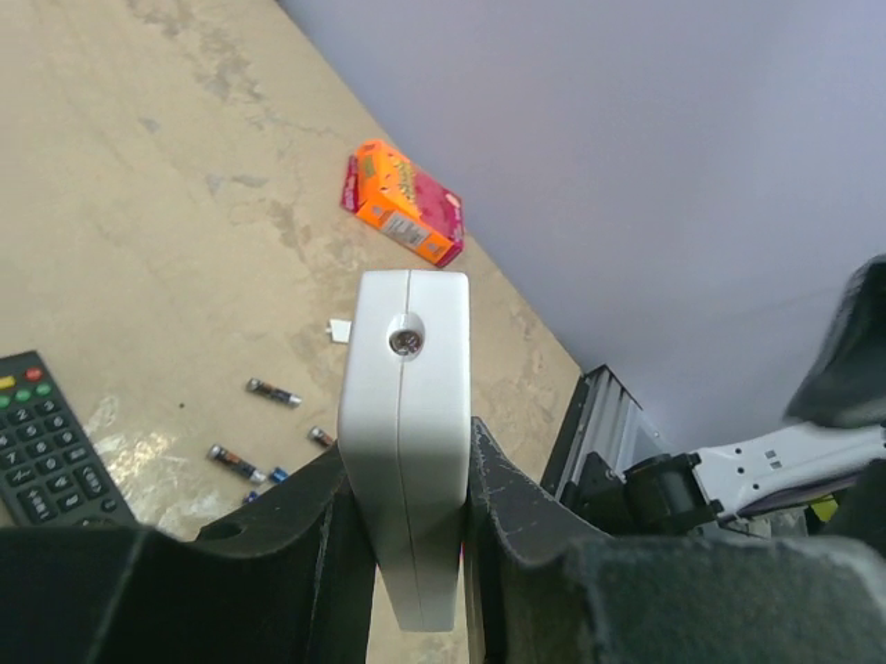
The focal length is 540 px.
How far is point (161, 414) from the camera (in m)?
0.360
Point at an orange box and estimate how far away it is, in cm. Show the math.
Pixel: (389, 192)
Edges: (348, 164), (462, 240)
Apparent size = √((462 − 348)² + (240 − 164)²) = 137 px
Actual size ≈ 16.5 cm
Distance from the camera = focal length × actual size ÷ apparent size = 540 × 16.5 ÷ 137 = 65.0 cm
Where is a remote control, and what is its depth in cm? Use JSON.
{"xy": [57, 483], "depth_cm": 28.5}
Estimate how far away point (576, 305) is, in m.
0.815
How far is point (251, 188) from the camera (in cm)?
52.1
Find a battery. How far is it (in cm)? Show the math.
Pixel: (219, 455)
Edges: (211, 449), (265, 481)
Apparent size = √((265 − 211)² + (481 − 449)²) = 63 px
Actual size ≈ 4.3 cm
Distance from the camera = focal length × actual size ÷ apparent size = 540 × 4.3 ÷ 63 = 36.9 cm
